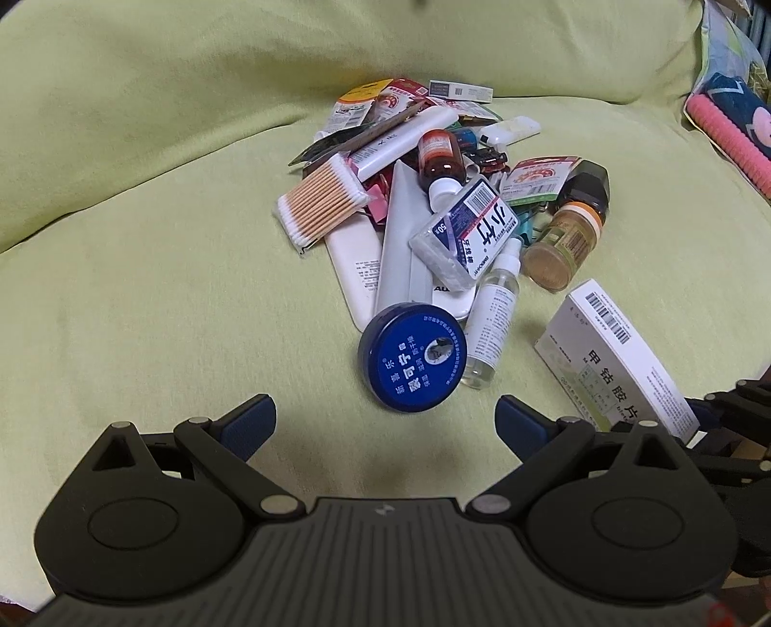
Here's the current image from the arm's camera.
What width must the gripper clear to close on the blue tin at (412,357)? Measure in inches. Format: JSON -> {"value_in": 2.7}
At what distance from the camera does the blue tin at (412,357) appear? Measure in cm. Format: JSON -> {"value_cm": 20.9}
